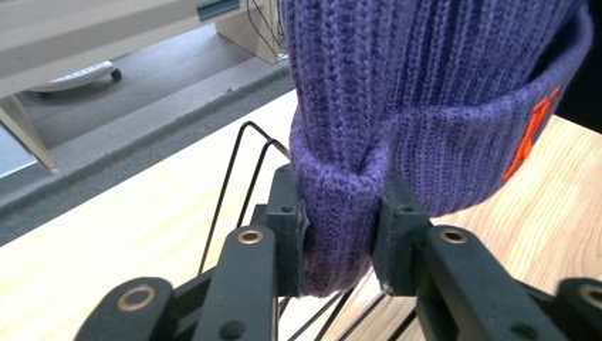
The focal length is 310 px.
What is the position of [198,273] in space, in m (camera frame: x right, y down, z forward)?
(-0.107, 0.109, 0.321)

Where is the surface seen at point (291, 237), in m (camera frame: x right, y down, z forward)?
(-0.002, 0.017, 0.076)

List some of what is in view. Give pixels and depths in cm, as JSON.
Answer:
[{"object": "beanie", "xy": [426, 85], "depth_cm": 9.1}]

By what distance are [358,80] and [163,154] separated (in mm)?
1307

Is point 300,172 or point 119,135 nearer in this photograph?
point 300,172

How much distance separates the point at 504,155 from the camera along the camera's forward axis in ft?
0.421

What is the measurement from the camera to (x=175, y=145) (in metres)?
1.281

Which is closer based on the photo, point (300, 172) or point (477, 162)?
point (300, 172)

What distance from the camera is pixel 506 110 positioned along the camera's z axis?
0.112 metres

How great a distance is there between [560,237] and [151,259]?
45.7cm

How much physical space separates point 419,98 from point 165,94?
1.607 meters

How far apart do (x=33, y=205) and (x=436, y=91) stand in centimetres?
143.4

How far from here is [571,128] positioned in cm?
46.7

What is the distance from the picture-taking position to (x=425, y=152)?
10.5 centimetres

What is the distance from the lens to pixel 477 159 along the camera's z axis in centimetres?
12.6

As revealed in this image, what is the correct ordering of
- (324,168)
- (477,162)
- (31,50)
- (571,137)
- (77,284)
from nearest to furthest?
(324,168), (477,162), (77,284), (571,137), (31,50)

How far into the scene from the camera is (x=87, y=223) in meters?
0.363

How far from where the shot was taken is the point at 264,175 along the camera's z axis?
0.409m
